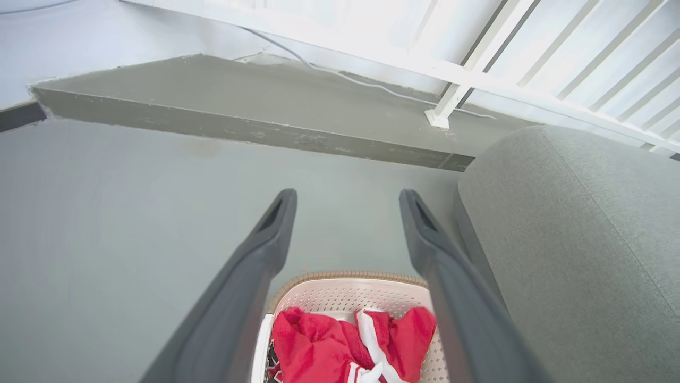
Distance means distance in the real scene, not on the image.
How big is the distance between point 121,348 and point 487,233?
2.099 feet

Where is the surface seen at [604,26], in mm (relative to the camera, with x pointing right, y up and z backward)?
(786, 462, -713)

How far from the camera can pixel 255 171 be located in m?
0.600

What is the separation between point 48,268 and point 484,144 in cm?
107.0

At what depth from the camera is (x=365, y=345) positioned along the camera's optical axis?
405mm

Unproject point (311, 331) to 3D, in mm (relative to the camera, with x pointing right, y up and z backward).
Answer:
(-38, -206, -362)

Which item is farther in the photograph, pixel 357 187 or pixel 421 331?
pixel 357 187

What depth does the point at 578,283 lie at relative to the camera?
1.171ft

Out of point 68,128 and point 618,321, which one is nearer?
point 618,321

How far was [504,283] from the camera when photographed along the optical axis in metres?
0.467

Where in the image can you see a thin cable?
(372, 85)

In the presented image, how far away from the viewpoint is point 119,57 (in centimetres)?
56.0

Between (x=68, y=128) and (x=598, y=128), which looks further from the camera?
(x=598, y=128)

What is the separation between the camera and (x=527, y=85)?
30.20 inches

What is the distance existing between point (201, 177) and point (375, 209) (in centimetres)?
39.8

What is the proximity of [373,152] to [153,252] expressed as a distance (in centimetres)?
54.0

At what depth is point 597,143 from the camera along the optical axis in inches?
17.99

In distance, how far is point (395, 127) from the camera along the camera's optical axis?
29.67 inches
